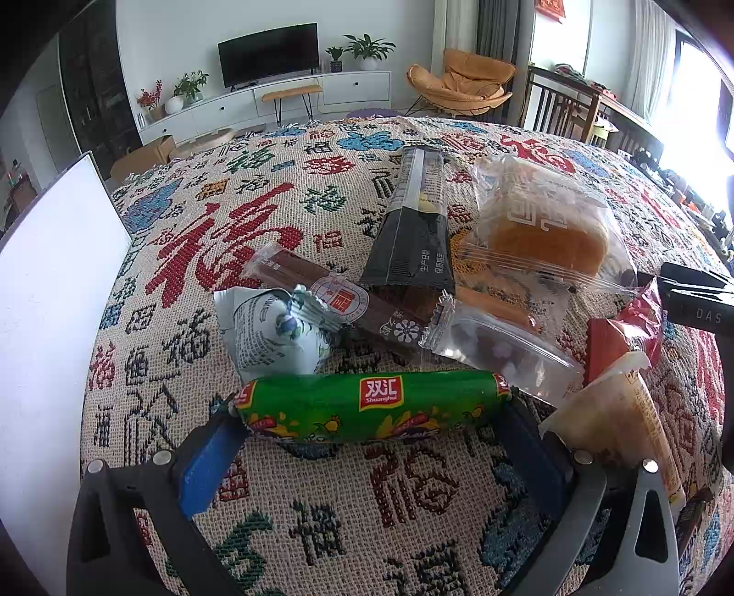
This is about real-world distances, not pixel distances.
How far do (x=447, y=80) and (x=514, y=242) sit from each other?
2.221 m

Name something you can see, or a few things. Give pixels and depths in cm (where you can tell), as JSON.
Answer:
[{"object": "red packet", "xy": [628, 330]}, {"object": "white board", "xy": [46, 321]}, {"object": "black triangular pack", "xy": [413, 243], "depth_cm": 13.5}, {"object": "cream-yellow packet", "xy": [614, 412]}, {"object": "clear bag", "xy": [546, 238]}, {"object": "brown bar", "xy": [339, 293], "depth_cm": 12.0}]

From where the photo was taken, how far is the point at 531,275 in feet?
0.493

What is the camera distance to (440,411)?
0.086 metres

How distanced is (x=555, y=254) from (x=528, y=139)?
14.07 inches

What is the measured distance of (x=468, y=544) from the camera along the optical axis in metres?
0.074

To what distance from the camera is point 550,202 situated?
0.121 meters

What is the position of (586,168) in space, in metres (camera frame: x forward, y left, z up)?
(0.290, -0.326, 0.222)

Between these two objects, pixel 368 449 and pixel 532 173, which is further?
pixel 532 173

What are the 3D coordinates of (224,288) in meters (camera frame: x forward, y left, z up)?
(0.145, 0.084, 0.016)

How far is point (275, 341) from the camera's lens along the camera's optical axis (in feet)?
0.282

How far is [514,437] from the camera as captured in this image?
0.079 meters

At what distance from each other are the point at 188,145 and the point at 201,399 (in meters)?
2.621

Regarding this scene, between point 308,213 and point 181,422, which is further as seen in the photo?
point 308,213

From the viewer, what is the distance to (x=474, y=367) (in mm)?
102

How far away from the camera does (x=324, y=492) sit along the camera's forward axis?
8.8cm

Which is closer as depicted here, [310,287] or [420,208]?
[310,287]

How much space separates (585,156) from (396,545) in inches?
22.98
